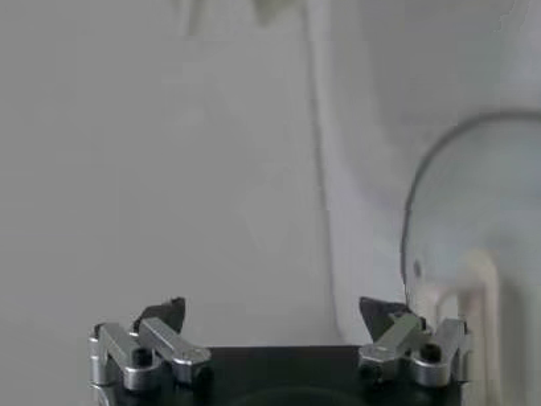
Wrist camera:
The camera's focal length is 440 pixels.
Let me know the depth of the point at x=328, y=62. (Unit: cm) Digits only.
57.0

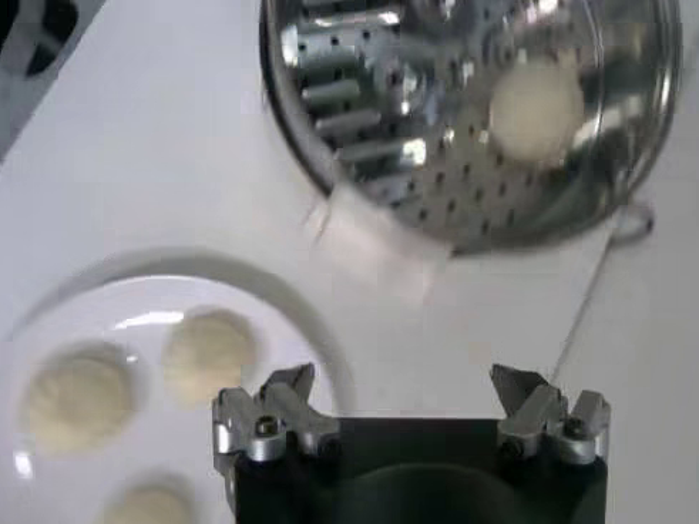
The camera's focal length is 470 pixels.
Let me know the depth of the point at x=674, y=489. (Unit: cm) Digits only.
53.5

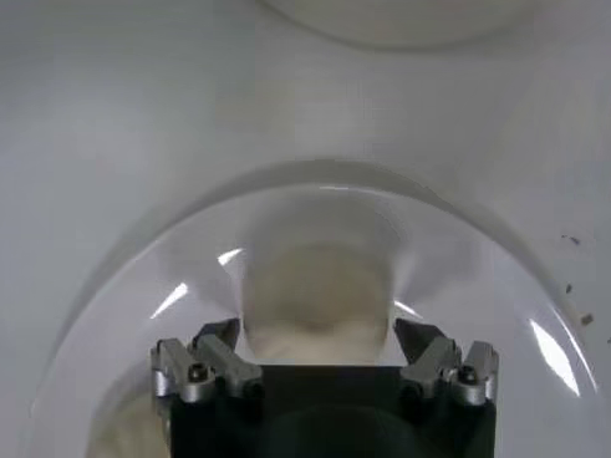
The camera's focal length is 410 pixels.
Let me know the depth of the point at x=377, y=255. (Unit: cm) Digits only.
24.1

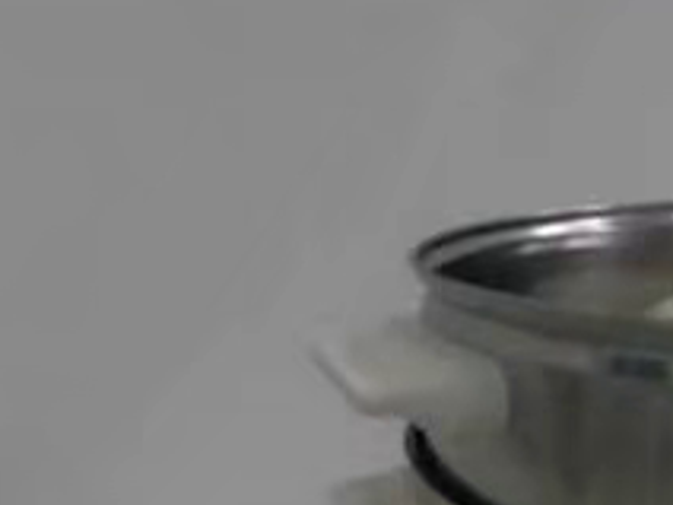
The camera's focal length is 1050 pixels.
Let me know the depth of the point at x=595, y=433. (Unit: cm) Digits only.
29.4

